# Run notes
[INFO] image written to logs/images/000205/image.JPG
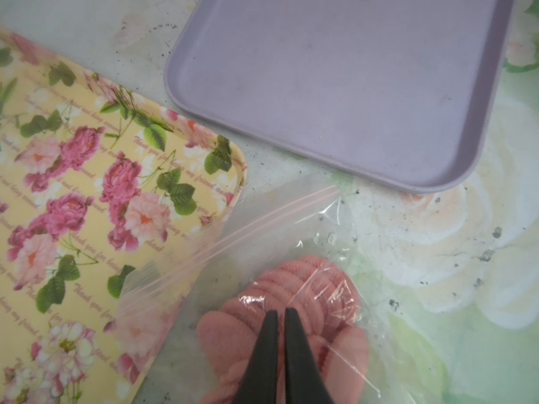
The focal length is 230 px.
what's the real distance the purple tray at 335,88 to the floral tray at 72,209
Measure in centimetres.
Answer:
20.9 centimeters
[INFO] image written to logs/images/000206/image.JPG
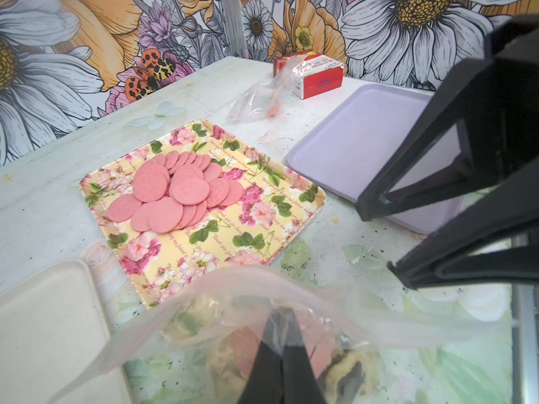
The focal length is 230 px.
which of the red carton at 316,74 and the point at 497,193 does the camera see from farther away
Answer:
the red carton at 316,74
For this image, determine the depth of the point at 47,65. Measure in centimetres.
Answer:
44.5 centimeters
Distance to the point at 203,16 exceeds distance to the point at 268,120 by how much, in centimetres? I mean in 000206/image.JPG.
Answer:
21.0 centimeters
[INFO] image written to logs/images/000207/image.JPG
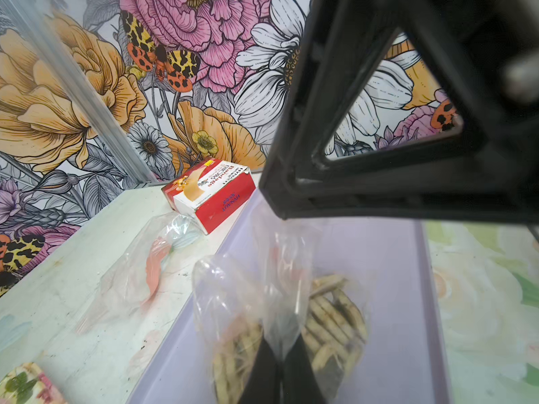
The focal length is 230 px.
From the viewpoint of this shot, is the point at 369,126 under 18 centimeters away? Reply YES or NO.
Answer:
NO
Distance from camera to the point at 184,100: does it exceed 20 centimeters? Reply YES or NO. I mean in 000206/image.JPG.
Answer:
YES
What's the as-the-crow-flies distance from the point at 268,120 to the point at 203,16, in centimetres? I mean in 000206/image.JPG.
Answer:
44.7 centimeters
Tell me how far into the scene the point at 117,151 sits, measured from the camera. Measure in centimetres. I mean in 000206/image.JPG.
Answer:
41.7 centimeters
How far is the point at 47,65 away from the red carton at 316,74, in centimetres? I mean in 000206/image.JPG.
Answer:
51.2 centimeters
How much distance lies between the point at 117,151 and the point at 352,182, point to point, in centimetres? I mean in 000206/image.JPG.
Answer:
40.3 centimeters
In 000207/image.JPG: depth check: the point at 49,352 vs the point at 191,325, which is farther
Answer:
the point at 49,352
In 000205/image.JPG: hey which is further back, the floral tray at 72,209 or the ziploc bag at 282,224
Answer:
the floral tray
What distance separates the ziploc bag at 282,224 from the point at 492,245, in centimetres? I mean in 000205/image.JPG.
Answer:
12.5 centimeters
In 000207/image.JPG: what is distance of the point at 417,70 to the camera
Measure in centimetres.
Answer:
33.2 centimeters
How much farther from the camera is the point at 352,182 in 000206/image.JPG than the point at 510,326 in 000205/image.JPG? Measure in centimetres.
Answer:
18.3 centimeters
